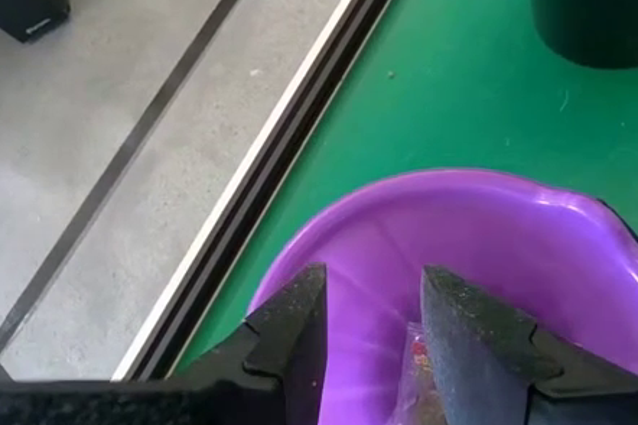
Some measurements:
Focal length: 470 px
how much left or right till im lined up with the black cup at <622, 3>
Options: left 14.3 cm | right 14.3 cm
-> right 14.3 cm
How far forward, along the gripper's axis, is the black cup at <622, 3> from the tips of the jaws?
Options: 36.0 cm | 76.2 cm | 17.1 cm
-> 17.1 cm
How far ahead, along the approach direction, is the purple cup at <523, 234> from the gripper fingers?
Options: 5.0 cm | 14.2 cm | 8.4 cm
-> 8.4 cm
Is the gripper lined up with the purple cup at <523, 234> to within 3 cm?
Options: No | Yes
-> No
Teleop question: on the wrist feed, do I drive up or down to aim at the black cup at <622, 3>?
Options: down | up
-> up
